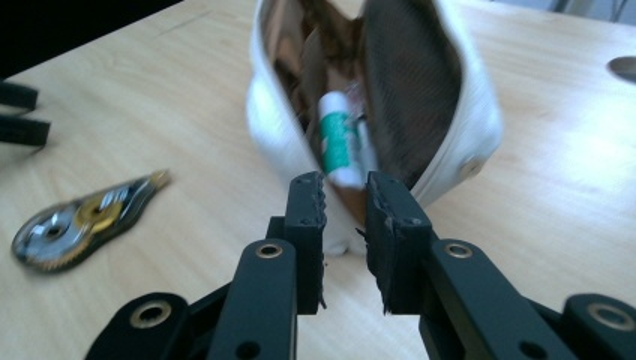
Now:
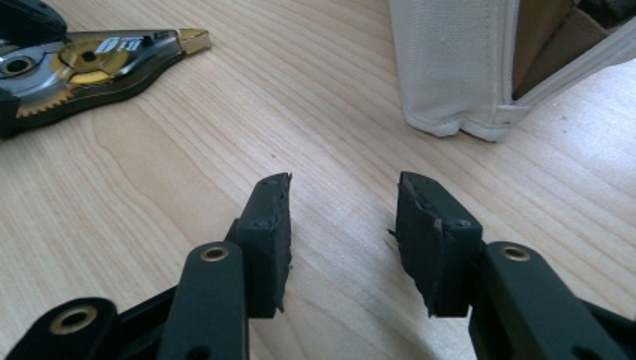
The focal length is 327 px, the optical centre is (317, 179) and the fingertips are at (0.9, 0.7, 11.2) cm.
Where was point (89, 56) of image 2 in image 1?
[98, 209]
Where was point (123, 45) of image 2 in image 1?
[117, 196]
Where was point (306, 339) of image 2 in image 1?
out of view
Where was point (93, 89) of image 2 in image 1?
[105, 231]
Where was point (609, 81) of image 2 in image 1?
[455, 198]
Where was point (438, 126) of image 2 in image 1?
[333, 249]
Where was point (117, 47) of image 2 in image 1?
[114, 198]
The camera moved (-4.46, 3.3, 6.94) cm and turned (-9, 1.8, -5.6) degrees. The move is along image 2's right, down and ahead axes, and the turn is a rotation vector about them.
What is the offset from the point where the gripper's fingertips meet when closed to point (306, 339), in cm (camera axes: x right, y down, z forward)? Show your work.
Same point in image 1: out of view, so can't triangulate
Depth ≈ 9.4 cm
Right of the camera = (x - centre x) * depth / focal length = (306 - 317) * 9.4 / 327 = -0.3 cm
Down from the camera = (y - centre y) * depth / focal length = (339 - 179) * 9.4 / 327 = 4.6 cm
From the fingertips = (right, down, depth) - fingertips = (-0.3, 4.6, 9.4) - (0.9, 0.7, 11.2) = (-1.2, 3.9, -1.8) cm
Between the fingers? no
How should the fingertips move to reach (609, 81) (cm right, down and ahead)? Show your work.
Same point in image 1: (455, 198)
Lens distortion: small
With the camera's turn undone = (455, 198) rotated by (9, -1.8, 5.6) degrees = (443, 159)
Parallax in x = 443 - 609 = -166 px
Pixels from centre = 443 - 317 = 126 px
Depth = (focal length * move right - pixels from centre * move ahead) / parallax = (327 * (-4.46) - 126 * 6.94) / (-166) = (-1458.42 - 874.44) / (-166) = -2332.86 / (-166) = 14.1 cm
Right of the camera = (x - centre x) * depth / focal length = (609 - 317) * 14.1 / 327 = 12.6 cm
Down from the camera = (y - centre y) * depth / focal length = (81 - 179) * 14.1 / 327 = -4.2 cm
From the fingertips = (right, down, depth) - fingertips = (12.6, -4.2, 14.1) - (0.9, 0.7, 11.2) = (11.7, -4.9, 2.9) cm
Between the fingers? no
